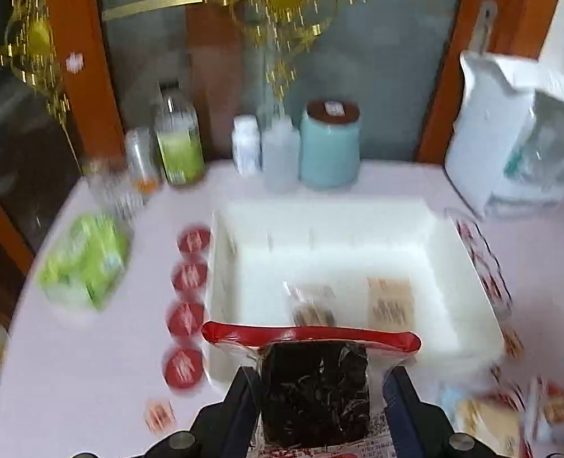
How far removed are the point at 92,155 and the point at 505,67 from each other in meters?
0.73

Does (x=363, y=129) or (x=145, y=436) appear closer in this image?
(x=145, y=436)

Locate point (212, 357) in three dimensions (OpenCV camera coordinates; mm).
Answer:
(-68, 119, 306)

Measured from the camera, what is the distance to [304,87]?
23.33 inches

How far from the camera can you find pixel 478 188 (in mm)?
529

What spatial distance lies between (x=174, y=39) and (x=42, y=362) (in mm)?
533

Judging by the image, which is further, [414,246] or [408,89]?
[408,89]

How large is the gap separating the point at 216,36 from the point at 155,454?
593 millimetres

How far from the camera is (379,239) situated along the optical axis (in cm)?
50.0

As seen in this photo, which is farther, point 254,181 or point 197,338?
point 254,181

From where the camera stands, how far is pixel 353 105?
1.794 feet

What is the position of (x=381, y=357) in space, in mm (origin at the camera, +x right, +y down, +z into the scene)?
(36, 47, 117)

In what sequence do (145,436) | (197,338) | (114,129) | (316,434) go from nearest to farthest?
(316,434) → (145,436) → (197,338) → (114,129)

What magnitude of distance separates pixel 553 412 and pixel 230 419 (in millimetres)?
436

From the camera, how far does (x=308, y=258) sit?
0.49 meters

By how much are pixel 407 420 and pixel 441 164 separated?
0.71 metres

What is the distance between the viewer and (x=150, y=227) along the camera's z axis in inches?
21.19

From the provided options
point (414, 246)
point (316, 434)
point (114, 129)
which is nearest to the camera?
point (316, 434)

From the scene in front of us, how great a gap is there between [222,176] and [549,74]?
59.3 centimetres

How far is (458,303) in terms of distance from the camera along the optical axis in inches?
15.66

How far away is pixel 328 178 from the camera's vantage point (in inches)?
22.96

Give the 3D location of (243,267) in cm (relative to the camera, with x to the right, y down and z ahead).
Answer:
(-5.4, 5.2, 47.7)

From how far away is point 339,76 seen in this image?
58.0 cm
